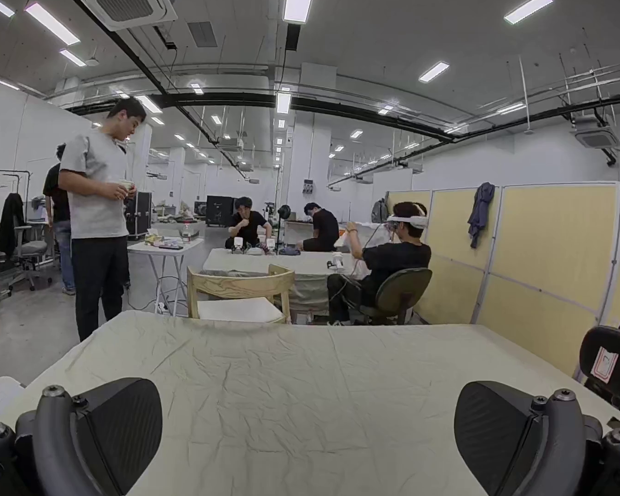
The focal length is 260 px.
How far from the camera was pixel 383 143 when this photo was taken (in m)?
8.270

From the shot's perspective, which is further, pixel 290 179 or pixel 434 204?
pixel 290 179

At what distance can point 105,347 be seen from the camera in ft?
2.434

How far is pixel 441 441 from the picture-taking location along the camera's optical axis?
509mm

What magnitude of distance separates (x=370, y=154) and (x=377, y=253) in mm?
7494

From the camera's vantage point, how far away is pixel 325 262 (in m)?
2.789

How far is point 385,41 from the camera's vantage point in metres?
4.678

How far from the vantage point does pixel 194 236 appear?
2045 millimetres

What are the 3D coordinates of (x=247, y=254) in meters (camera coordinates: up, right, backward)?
(-0.074, -0.688, -2.803)

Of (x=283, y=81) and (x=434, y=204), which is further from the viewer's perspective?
(x=283, y=81)

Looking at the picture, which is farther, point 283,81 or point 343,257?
point 283,81

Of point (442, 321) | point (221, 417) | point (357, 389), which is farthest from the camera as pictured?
point (442, 321)

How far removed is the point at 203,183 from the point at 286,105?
4.177 m

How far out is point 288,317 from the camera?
4.824 feet

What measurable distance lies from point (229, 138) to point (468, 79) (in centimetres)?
756.4

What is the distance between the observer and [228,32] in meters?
4.618

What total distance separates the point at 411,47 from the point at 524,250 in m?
5.835

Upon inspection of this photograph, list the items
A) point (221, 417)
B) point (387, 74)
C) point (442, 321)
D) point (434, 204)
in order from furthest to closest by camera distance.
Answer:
point (387, 74)
point (434, 204)
point (442, 321)
point (221, 417)

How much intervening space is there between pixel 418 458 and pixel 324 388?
14.57 inches

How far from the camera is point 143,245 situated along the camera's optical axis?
1.645 meters

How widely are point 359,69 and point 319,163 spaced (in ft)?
9.994

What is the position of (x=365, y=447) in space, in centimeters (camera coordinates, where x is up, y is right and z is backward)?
(-49.0, 13.7, -51.2)

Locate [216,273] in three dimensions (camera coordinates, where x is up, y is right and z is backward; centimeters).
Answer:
(-20.7, -75.5, -202.6)
